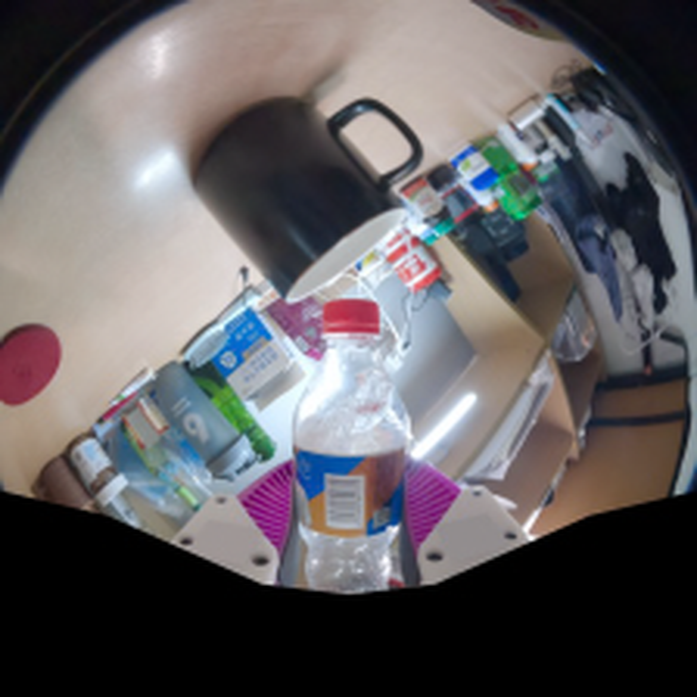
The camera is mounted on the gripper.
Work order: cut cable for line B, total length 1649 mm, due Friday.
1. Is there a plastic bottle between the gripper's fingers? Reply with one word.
Yes
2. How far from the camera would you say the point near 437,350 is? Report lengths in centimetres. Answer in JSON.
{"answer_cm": 83.6}
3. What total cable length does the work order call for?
The work order calls for a total cable length of 1649 mm.
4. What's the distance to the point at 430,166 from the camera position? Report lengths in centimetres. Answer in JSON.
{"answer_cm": 40.4}
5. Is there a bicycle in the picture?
No, there is no bicycle in view.
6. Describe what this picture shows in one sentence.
A gripper with purple ribbed fingers holds a clear plastic bottle near a mug on a table, with assorted containers and shelving in the background.
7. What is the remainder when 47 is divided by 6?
The remainder is 5.
